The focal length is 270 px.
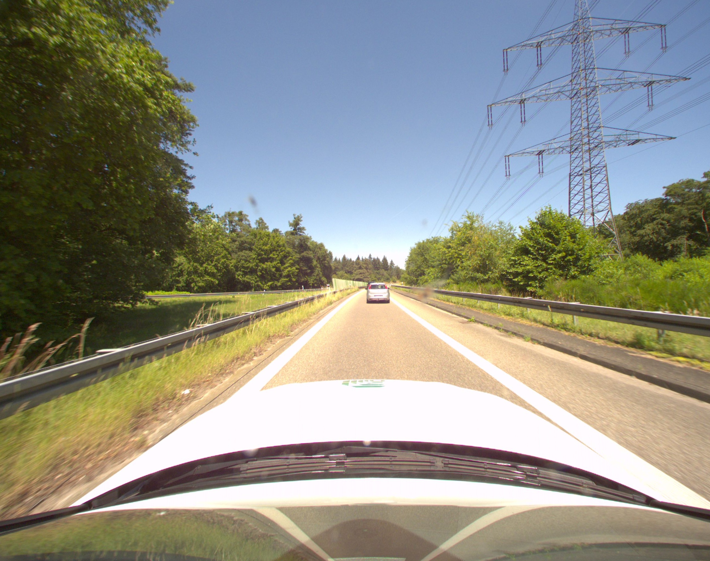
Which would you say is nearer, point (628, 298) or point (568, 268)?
point (628, 298)

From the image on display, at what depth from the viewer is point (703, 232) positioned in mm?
49457

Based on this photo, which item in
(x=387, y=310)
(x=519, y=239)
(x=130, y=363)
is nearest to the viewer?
(x=130, y=363)

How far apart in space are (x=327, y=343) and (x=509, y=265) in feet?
62.2

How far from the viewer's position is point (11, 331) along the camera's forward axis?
18.4 ft

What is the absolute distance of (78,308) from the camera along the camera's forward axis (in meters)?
7.74

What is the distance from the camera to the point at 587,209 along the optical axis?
51.3m

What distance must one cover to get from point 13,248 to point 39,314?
1.49 metres

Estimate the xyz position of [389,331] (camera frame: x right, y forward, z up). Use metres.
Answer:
(0.92, 8.26, -1.60)

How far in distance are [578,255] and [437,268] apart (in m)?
23.3

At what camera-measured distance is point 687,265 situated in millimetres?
25060

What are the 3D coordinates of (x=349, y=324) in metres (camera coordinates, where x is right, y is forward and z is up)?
(-0.37, 9.50, -1.62)

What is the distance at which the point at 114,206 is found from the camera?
648 cm

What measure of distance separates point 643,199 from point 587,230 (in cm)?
5768

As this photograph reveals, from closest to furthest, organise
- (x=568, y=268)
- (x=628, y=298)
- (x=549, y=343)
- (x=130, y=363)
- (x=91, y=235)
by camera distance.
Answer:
1. (x=130, y=363)
2. (x=549, y=343)
3. (x=91, y=235)
4. (x=628, y=298)
5. (x=568, y=268)

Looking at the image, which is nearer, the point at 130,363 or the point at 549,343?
the point at 130,363

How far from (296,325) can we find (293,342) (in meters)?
2.29

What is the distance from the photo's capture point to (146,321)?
51.6 feet

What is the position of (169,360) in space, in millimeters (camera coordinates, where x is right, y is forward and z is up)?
(-2950, 4121, -1256)

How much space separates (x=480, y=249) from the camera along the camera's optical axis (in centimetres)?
2563

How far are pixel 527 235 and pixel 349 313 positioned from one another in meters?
15.2

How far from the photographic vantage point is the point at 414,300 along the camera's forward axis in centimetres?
2129

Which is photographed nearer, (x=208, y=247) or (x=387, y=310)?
(x=208, y=247)
